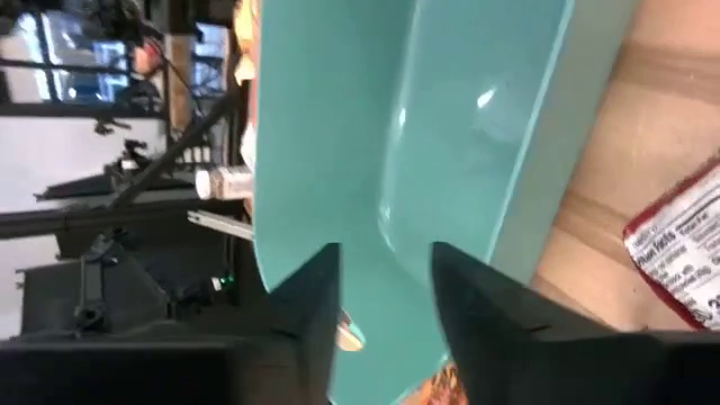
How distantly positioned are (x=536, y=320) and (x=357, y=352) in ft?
0.61

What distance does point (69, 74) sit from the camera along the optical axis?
2.23 meters

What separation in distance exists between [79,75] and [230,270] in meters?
2.20

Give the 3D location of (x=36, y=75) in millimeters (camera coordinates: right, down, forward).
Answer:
(-1967, -763, 2217)

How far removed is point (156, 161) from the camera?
0.64 m

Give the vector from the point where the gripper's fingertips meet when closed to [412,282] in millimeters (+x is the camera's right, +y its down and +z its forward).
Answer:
(33, 48, 188)

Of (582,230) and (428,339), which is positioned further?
(428,339)

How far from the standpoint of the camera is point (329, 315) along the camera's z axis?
85 mm

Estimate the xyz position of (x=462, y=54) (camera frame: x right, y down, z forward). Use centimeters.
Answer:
(7.0, -9.8, 24.5)

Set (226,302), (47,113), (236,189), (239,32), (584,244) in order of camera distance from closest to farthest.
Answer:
(584,244) < (239,32) < (236,189) < (226,302) < (47,113)

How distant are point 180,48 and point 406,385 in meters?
1.70

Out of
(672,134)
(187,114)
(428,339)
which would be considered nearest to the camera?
(672,134)

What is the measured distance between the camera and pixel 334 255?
3.72 inches

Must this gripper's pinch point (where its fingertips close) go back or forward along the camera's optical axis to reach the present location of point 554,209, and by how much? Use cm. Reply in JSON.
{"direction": "forward", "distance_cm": 7.4}

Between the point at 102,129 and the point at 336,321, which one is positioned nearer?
the point at 336,321

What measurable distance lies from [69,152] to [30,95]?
0.41 meters

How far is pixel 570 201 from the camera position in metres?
0.20

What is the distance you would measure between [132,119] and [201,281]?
185.5cm

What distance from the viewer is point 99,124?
2304mm

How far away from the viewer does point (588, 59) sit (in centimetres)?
14.0

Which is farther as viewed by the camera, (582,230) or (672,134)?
(582,230)

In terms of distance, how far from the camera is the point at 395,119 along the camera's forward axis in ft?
1.00

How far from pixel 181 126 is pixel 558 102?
1763 millimetres

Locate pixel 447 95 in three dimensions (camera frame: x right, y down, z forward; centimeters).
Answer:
(6.3, -7.6, 26.1)

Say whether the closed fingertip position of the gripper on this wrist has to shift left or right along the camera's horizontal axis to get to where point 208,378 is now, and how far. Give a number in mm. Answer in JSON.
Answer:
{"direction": "left", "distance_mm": 25}

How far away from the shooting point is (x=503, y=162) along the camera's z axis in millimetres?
228

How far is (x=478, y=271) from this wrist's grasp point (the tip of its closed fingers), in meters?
0.03
